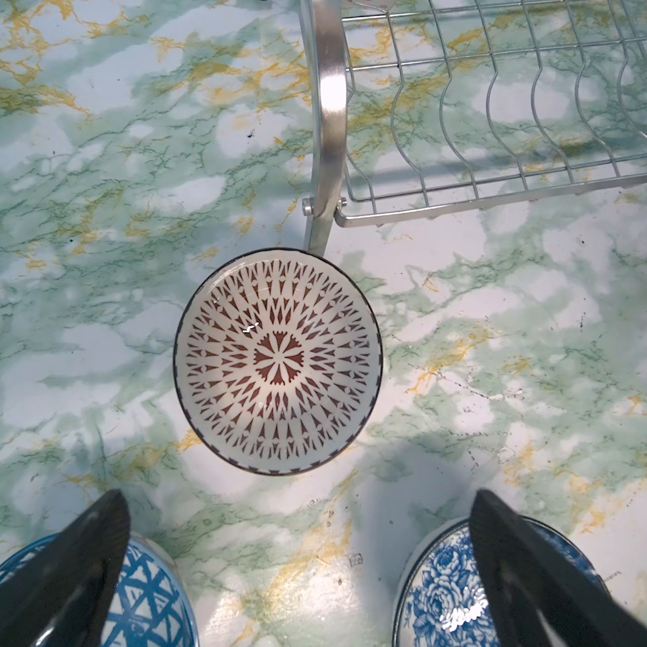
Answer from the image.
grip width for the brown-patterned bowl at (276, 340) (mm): 115
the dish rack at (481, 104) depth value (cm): 30.8
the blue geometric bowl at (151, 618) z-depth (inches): 8.3
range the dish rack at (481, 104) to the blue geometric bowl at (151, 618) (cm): 42.2
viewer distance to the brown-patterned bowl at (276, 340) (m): 0.246
